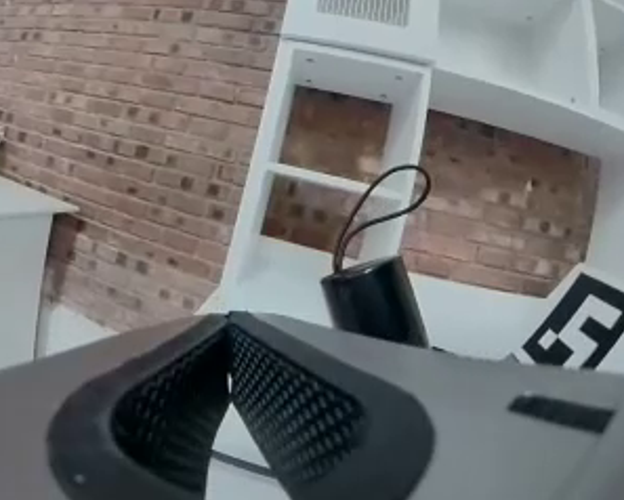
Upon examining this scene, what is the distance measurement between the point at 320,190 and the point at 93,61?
2.889 ft

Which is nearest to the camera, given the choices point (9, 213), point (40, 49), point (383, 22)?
point (383, 22)

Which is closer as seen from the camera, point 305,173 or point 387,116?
point 305,173

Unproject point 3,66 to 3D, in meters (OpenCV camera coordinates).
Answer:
(-1.228, -0.671, 0.723)

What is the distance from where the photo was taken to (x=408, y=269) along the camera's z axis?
93.7cm

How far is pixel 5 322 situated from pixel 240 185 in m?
0.810

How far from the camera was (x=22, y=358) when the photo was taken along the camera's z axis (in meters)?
0.784

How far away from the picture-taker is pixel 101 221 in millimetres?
874

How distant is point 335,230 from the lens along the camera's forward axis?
0.907 metres

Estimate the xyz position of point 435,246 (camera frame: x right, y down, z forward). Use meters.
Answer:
(0.349, 0.001, 0.930)

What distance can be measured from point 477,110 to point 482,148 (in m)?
0.190

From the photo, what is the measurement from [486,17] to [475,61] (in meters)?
0.150

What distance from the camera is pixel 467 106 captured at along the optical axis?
0.706 metres

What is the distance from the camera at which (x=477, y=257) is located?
944mm

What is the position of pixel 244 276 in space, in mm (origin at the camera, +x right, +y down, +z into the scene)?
(-141, 59, 688)

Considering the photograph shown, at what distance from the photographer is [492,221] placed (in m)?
0.927

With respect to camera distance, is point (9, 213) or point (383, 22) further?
point (9, 213)

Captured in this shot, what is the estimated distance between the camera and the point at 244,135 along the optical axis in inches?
33.11

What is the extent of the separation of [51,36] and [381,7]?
3.843 ft

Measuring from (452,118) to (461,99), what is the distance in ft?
0.634

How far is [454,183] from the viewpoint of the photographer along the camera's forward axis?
35.34 inches

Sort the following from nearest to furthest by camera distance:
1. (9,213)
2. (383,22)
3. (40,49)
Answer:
(383,22) < (9,213) < (40,49)
